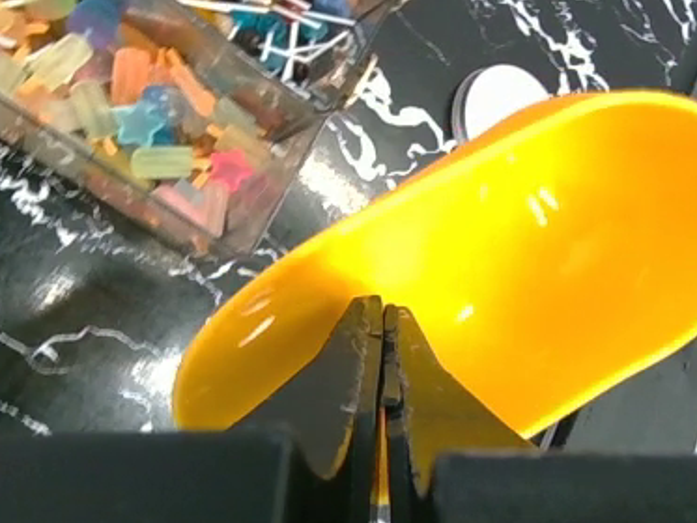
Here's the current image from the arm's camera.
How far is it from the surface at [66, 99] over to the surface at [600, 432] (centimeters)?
Roughly 39.5 centimeters
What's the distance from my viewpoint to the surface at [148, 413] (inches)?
Roughly 14.0 inches
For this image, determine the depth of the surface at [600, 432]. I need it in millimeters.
Roughly 500 millimeters
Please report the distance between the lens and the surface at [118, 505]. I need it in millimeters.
Roughly 33 millimeters
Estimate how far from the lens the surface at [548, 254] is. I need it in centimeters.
Roughly 16.0 centimeters
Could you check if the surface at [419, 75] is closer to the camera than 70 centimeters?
Yes
